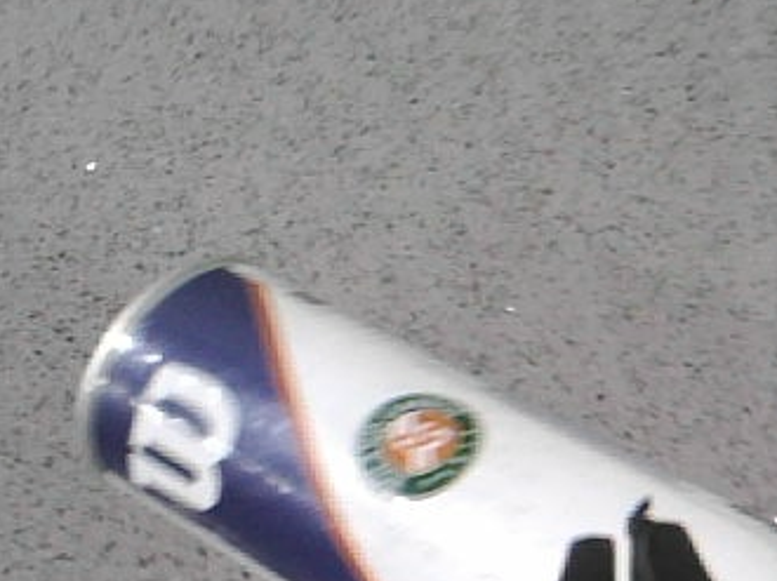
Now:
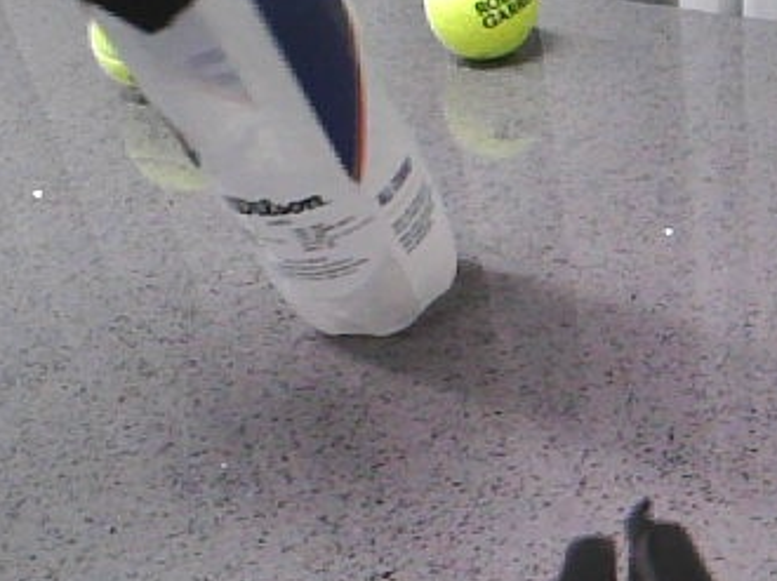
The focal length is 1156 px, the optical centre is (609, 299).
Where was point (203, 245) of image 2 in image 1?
[119, 176]
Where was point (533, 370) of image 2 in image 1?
hidden
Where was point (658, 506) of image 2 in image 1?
out of view
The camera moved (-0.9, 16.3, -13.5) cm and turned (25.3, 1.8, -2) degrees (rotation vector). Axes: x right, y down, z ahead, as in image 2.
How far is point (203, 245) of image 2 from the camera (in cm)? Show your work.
In image 1: (119, 176)
Lens distortion: small
Corrected for the turn = (119, 176) rotated by (-25.3, -1.8, 2) degrees = (45, 685)
Disparity in y = 685 - 245 = 440 px
Pixels from centre = 685 - 299 = 386 px
Depth = (focal length · move down - pixels from centre · move ahead) / disparity = (1156 · 16.3 - 386 · (-13.5)) / 440 = (18842.8 - (-5211)) / 440 = 24053.8 / 440 = 54.7 cm
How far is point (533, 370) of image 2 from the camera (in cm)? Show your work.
In image 1: hidden, so can't triangulate
Depth ≈ 44.4 cm
